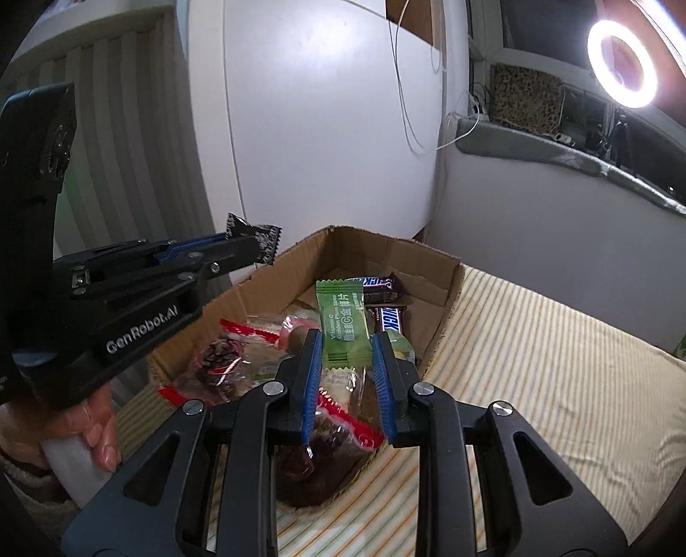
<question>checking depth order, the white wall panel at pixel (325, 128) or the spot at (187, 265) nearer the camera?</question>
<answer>spot at (187, 265)</answer>
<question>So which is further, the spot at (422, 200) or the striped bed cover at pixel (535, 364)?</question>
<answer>spot at (422, 200)</answer>
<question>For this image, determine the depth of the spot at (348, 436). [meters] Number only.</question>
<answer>0.12</answer>
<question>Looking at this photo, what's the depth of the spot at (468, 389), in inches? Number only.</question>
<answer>8</answer>
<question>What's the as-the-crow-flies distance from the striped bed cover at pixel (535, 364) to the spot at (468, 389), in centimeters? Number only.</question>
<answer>8</answer>
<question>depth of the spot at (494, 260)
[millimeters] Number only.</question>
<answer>696</answer>
